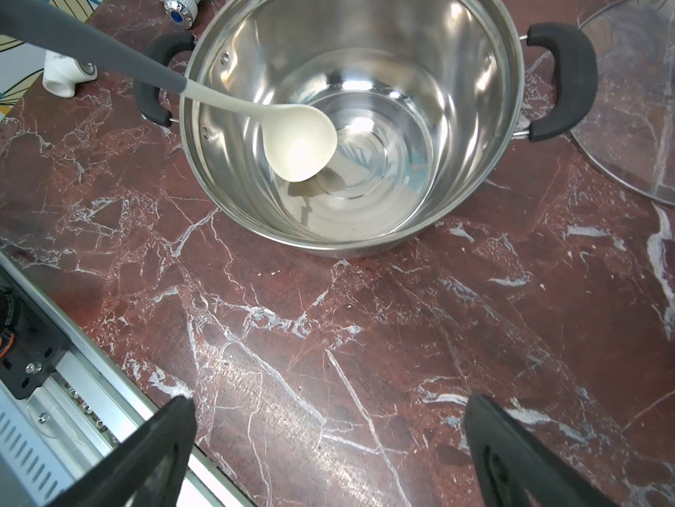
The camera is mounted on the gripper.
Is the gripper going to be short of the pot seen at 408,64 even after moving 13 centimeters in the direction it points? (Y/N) Y
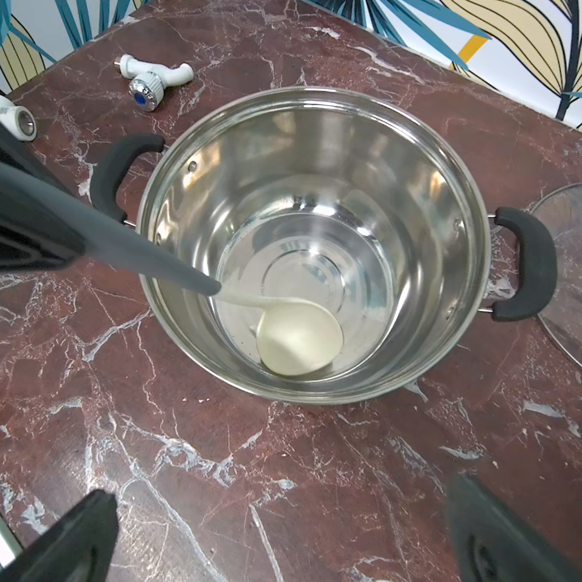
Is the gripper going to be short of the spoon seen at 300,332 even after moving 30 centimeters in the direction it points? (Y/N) N
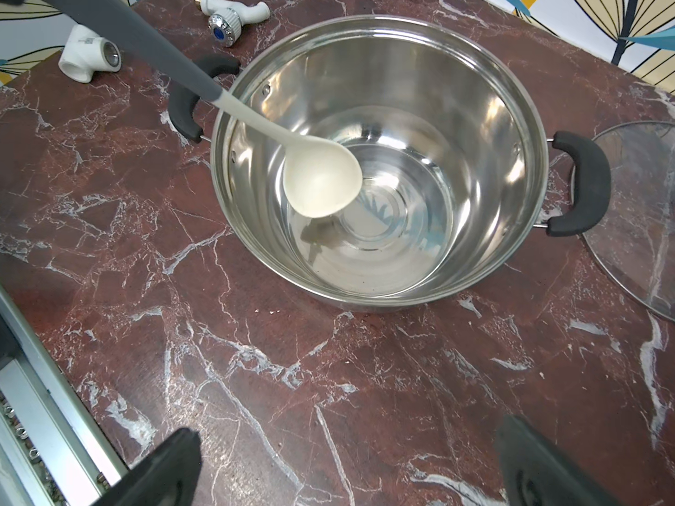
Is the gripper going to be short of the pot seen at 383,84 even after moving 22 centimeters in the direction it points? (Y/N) Y
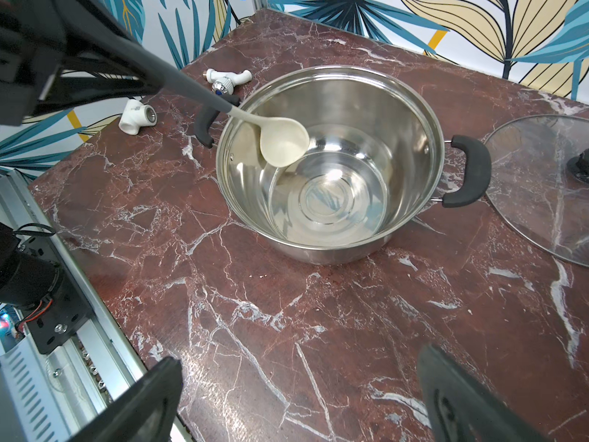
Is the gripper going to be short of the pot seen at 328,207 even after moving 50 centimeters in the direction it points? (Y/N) N
